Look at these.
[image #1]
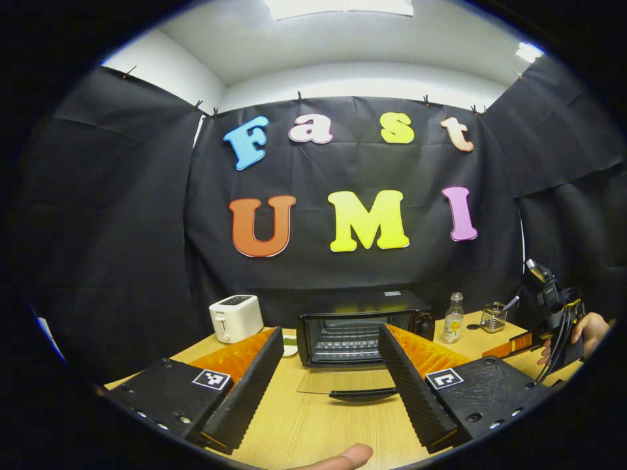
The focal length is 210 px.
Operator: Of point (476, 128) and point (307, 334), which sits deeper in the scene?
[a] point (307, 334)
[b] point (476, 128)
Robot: b
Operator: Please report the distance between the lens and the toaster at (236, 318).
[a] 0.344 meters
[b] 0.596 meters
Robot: b
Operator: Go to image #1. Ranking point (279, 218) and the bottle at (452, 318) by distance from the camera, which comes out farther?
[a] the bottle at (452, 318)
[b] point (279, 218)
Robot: b
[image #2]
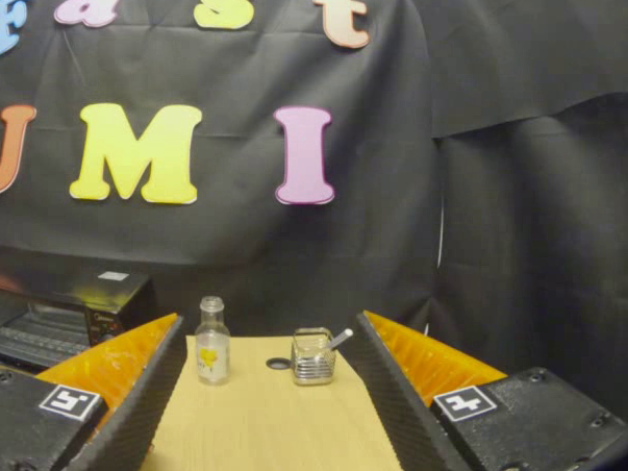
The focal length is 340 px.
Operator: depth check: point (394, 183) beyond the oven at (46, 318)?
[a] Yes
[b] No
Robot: a
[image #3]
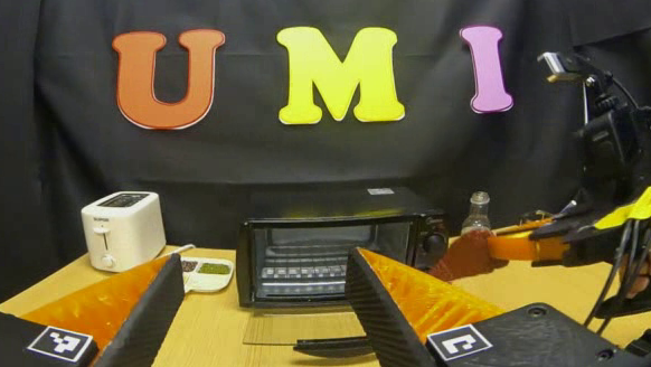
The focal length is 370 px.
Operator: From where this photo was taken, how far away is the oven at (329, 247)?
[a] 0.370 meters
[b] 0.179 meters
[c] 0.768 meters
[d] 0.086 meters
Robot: c
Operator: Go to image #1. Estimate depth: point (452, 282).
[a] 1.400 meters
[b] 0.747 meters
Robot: b
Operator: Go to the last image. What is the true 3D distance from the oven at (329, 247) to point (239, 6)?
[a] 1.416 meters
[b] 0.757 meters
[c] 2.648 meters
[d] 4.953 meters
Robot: b
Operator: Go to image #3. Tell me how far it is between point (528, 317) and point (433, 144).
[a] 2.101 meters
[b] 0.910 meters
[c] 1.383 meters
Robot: b
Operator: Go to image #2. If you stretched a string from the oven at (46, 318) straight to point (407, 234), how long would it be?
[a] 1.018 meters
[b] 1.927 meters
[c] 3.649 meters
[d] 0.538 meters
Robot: a
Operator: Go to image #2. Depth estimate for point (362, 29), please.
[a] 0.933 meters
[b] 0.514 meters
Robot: a
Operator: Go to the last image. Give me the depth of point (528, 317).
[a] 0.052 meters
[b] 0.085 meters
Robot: b
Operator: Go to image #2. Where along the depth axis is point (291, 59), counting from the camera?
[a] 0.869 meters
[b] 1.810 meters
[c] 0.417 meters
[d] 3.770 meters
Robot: a
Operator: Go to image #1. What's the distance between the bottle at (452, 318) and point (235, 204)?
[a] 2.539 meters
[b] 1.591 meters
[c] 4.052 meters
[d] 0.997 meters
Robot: d
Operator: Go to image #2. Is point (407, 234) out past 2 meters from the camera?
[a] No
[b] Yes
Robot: a
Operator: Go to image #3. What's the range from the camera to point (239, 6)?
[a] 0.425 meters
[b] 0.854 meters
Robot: b
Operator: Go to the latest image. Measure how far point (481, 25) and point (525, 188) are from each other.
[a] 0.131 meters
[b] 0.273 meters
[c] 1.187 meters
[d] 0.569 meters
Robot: d
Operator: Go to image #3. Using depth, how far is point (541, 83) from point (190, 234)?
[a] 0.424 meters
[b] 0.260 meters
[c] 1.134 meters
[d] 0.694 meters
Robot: c
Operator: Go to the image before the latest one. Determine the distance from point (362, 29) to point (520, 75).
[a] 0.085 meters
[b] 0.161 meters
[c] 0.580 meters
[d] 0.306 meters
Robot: c
